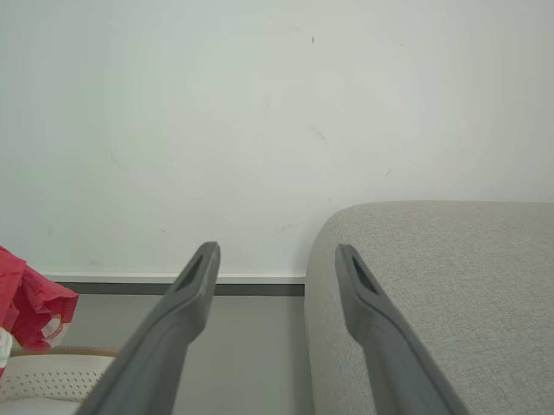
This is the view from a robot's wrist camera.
Query: From the spot at pixel (309,57), how far is the spot at pixel (322,106) (millimetres)? Return JSON.
Result: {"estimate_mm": 88}
Query: i need the depth for the spot at pixel (309,57)
I need it in millimetres. Return JSON.
Result: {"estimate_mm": 549}
Query: Which object lies further away from the lens, the spot at pixel (399,384) or the spot at pixel (255,158)? Return JSON.
Result: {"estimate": "spot at pixel (255,158)"}
